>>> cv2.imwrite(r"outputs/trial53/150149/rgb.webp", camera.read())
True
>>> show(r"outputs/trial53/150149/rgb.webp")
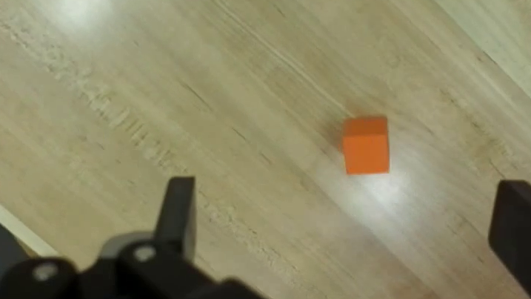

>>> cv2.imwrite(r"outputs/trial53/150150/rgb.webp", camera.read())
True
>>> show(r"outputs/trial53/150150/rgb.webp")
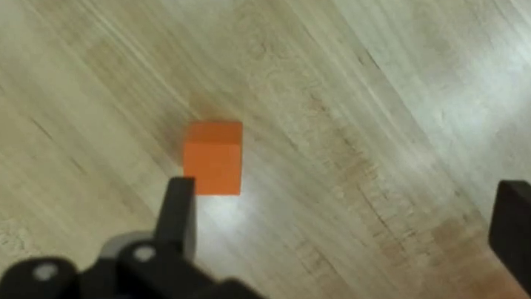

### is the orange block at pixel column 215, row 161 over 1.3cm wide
Yes

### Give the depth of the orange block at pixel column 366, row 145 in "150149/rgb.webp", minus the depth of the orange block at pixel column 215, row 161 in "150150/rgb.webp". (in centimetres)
8.1cm

